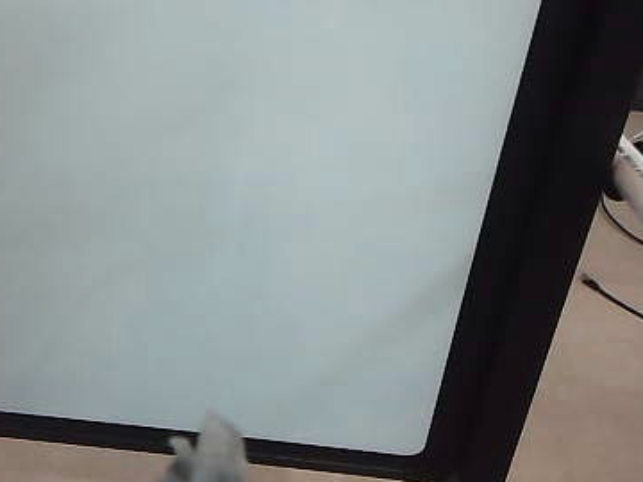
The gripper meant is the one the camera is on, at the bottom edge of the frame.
<question>Please report the left/right offset of the whiteboard at (113, 41) from the gripper. (Unit: m)</question>
<answer>Left 0.054 meters</answer>
<question>Tell me the along-axis distance from the gripper's tips to the whiteboard at (113, 41). (Unit: m)</question>
<answer>Around 0.213 meters</answer>
